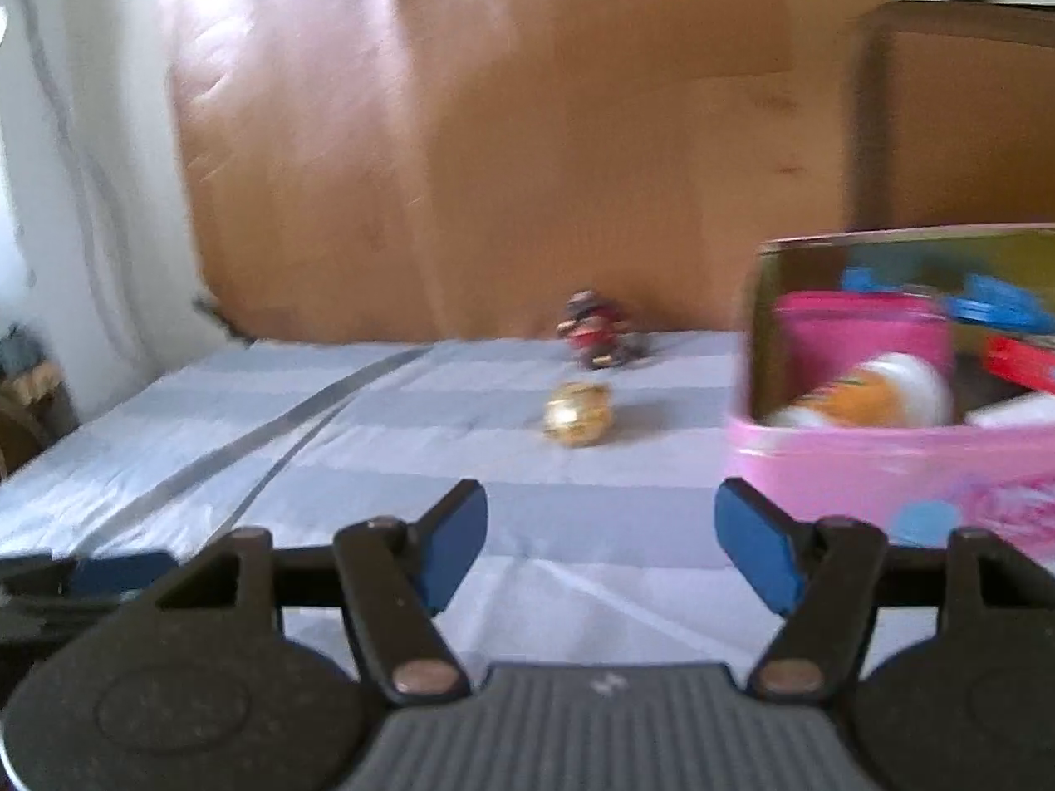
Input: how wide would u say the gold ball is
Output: About 1.6 inches.
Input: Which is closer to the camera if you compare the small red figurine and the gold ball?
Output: The gold ball.
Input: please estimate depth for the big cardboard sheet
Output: About 18.1 inches.
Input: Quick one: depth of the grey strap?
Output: About 16.3 inches.
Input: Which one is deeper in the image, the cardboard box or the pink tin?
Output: The cardboard box.
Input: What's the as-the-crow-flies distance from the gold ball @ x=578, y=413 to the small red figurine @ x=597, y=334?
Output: About 5.3 inches.
